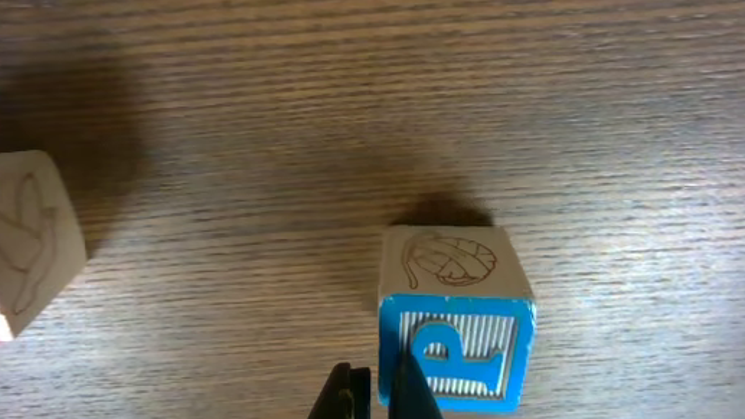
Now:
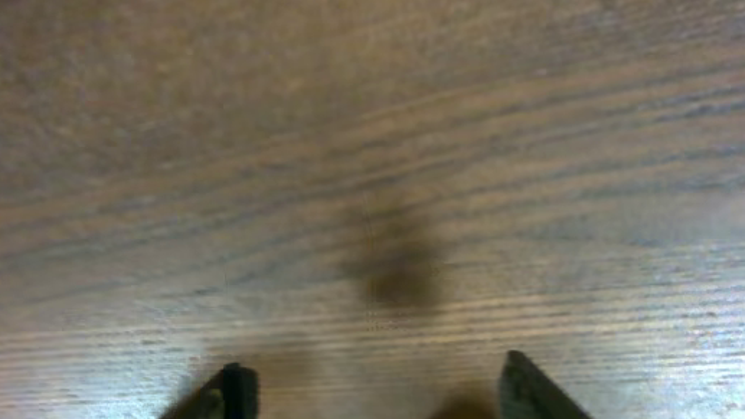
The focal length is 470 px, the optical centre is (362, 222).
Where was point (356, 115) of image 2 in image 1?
out of view
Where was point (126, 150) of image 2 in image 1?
out of view
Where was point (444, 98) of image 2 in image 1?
out of view
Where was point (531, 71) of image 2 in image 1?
out of view
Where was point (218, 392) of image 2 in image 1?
on the gripper
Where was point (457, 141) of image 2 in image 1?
out of view
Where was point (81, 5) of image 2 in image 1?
out of view
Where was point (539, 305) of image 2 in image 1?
out of view
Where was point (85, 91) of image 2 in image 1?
out of view
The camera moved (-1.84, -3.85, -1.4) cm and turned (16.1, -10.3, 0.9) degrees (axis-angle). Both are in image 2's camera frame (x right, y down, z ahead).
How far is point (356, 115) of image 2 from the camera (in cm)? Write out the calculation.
Same point in image 1: out of view, so can't triangulate
Estimated depth ~ 11.2 cm
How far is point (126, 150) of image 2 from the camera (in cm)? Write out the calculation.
Same point in image 1: out of view, so can't triangulate
Estimated depth ~ 12.2 cm
